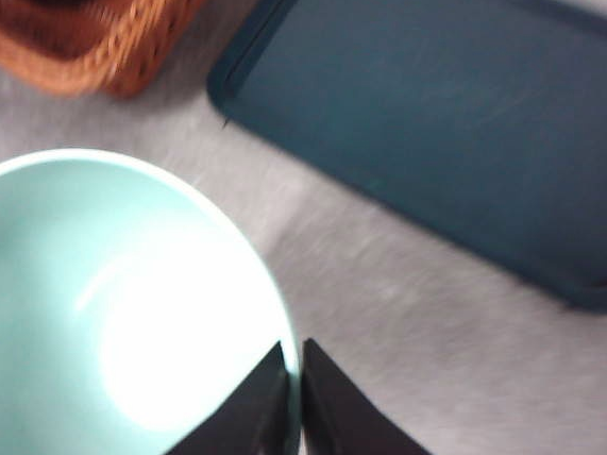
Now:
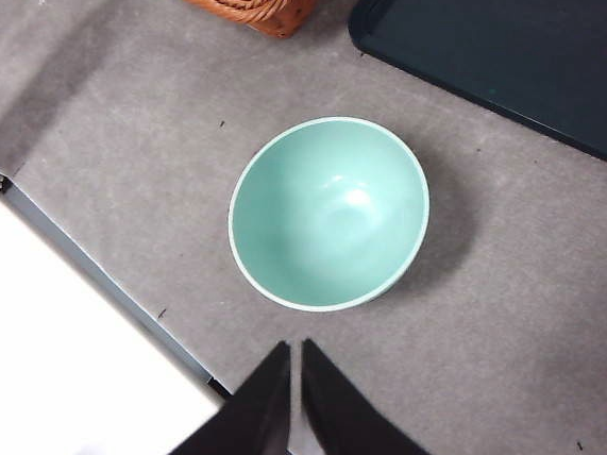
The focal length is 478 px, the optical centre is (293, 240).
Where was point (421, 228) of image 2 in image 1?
hidden
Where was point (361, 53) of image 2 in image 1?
[224, 123]
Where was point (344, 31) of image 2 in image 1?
[203, 94]
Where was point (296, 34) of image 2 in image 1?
[142, 95]
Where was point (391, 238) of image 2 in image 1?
hidden
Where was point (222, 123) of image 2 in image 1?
hidden
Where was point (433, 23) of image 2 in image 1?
[306, 91]
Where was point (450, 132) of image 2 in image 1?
[330, 228]
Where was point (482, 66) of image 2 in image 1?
[363, 148]
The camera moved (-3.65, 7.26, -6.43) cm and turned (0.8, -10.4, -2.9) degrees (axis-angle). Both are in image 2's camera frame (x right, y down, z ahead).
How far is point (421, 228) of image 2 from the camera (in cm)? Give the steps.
Same point in image 1: hidden, so can't triangulate
Depth ≈ 26.7 cm
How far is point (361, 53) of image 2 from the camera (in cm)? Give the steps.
Same point in image 1: (224, 123)
Lens distortion: small
With the camera's turn undone = (224, 123) rotated by (-0.8, 10.4, 2.9) degrees = (317, 130)
Disparity in y = 130 − 53 = 77 px
Pixels from centre = 130 − 240 = -110 px
Depth = (focal length × move down − pixels from centre × move ahead) / disparity = (478 × 7.26 − (-110) × (-6.43)) / 77 = (3470.28 − 707.3) / 77 = 2762.98 / 77 = 35.9 cm
